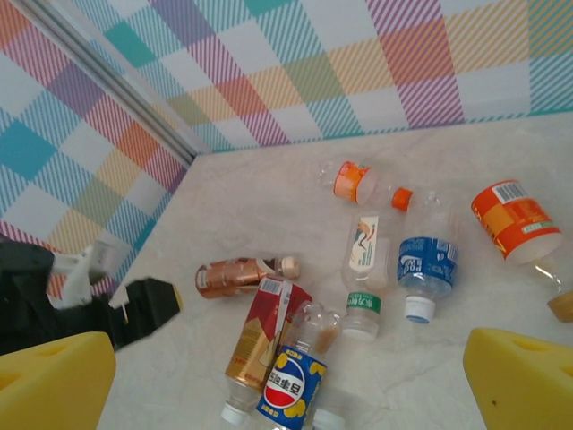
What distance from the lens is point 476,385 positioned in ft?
0.29

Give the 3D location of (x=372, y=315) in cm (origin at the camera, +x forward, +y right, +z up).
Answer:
(40.5, 10.5, -11.5)

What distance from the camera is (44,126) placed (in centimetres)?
70.6

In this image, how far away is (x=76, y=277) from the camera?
0.39 meters

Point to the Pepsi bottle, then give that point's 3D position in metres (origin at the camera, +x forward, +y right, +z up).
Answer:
(290,390), at (0.386, 0.009, -0.192)

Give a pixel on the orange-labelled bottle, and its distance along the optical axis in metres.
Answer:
[512, 219], 0.364 metres

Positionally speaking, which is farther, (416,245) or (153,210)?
(153,210)

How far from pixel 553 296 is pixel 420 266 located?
0.439ft

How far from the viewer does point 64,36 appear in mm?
712

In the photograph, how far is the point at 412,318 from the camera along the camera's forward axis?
0.39m

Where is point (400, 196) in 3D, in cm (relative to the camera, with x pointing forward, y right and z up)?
(48.8, 16.4, 2.7)

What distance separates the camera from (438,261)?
1.258 feet

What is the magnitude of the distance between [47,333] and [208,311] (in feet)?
0.97

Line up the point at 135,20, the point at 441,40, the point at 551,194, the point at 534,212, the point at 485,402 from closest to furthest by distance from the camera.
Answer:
the point at 485,402
the point at 534,212
the point at 551,194
the point at 441,40
the point at 135,20

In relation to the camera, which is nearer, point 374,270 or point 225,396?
point 374,270

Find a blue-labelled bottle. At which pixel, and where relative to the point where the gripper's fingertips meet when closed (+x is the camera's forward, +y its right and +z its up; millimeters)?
(428, 265), offset (289, 158, -19)

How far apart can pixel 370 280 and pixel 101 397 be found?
0.36 metres

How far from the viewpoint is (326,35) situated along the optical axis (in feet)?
1.72

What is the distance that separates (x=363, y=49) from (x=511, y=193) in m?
0.30

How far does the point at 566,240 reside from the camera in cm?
38.1
